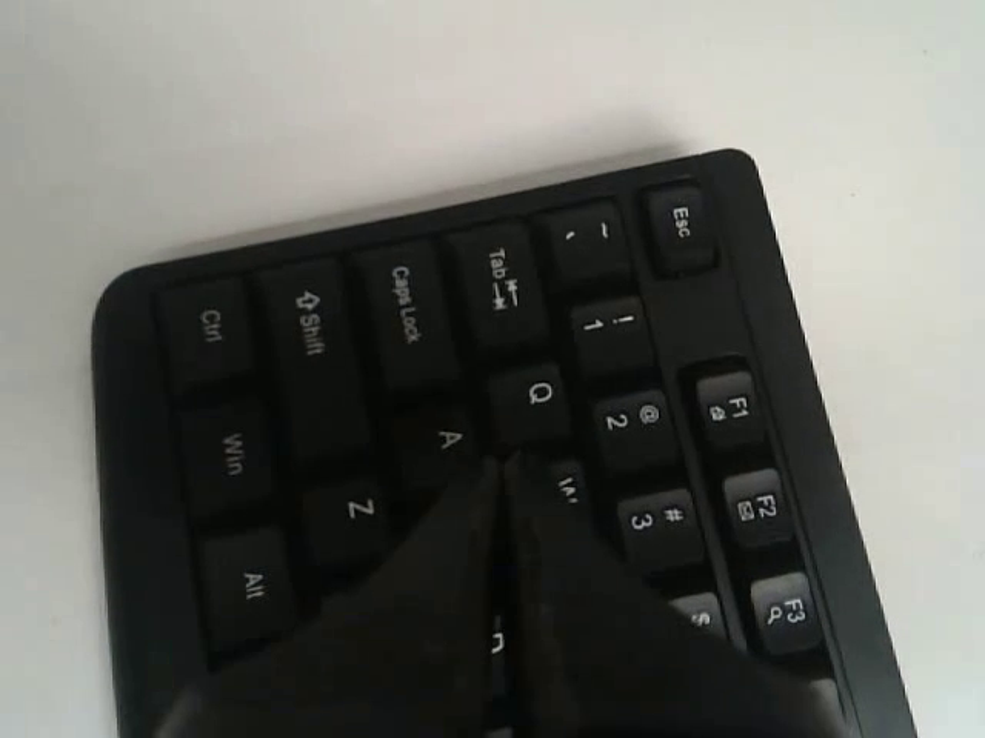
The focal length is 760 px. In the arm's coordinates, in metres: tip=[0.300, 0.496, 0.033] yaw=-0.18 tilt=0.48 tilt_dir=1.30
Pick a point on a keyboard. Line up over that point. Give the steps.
Keyboard: at (296, 388)
Spot straight below the gripper: (484, 521)
Gap right in the image ≈ -0.037 m
Gap up in the image ≈ 0.026 m
Image right, in the arm's axes = (cos(yaw), sin(yaw)) = (cos(-0.18), sin(-0.18)) = (0.984, -0.179)
Image up, in the arm's axes = (-sin(yaw), cos(yaw)) = (0.179, 0.984)
Move = gap right · image right + gap up · image up = -0.037 · (0.984, -0.179) + 0.026 · (0.179, 0.984) = (-0.032, 0.032) m
Target = tip + move = (0.300, 0.496) + (-0.032, 0.032) = (0.268, 0.528) m
Length of the move = √((-0.032)² + 0.032²) = 0.045 m
Lined up before the move (within 0.02 m)? 0.045 ≥ 0.02, so no
